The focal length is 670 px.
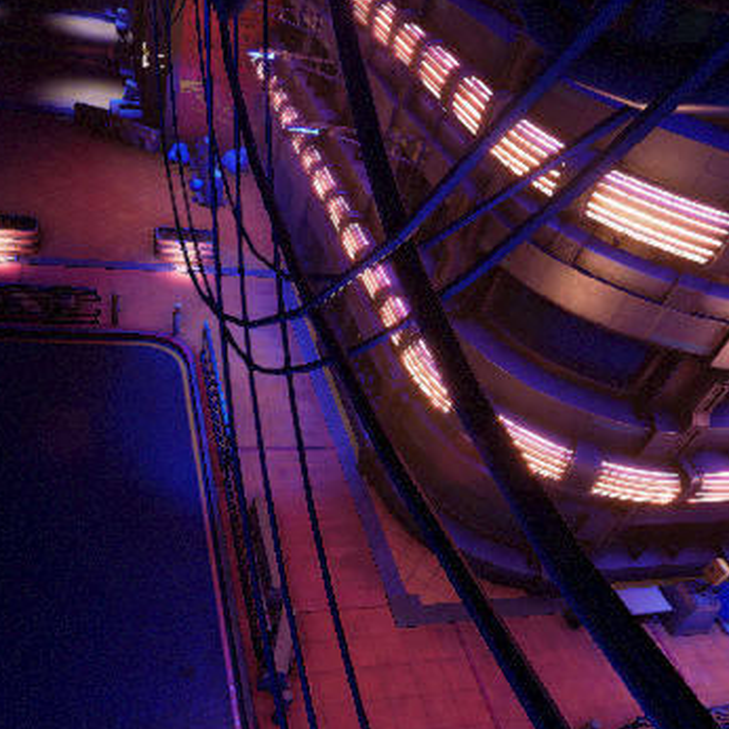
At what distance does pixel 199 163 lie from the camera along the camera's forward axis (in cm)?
3024

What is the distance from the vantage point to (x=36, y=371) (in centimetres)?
1794

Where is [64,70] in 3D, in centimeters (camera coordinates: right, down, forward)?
(-1615, -1542, 3611)

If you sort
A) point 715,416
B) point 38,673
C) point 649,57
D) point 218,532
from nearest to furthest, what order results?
point 649,57 → point 38,673 → point 715,416 → point 218,532

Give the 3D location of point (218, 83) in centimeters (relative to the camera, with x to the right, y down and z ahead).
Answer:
(-653, -1189, 3008)

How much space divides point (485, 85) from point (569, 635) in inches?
462

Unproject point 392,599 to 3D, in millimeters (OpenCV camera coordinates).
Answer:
(585, 5371, 14953)

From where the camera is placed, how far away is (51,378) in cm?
1791

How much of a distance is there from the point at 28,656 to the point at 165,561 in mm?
3470

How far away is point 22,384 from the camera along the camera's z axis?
17.4m

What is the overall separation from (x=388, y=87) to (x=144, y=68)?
19500 mm

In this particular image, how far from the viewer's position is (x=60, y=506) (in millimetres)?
14627

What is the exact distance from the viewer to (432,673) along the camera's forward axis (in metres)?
13.8

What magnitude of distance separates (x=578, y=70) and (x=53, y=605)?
14.1m

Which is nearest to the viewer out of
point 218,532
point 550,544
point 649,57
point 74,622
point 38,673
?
point 550,544

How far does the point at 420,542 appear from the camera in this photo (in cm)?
1655

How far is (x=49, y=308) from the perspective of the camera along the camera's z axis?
19.2 metres

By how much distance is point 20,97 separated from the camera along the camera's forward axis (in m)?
31.9

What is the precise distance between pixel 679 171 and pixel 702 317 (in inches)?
95.8

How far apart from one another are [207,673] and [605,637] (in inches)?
522

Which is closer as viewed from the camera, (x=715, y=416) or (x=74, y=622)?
(x=74, y=622)

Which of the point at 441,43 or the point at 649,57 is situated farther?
the point at 441,43

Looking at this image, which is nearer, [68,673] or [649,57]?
[649,57]
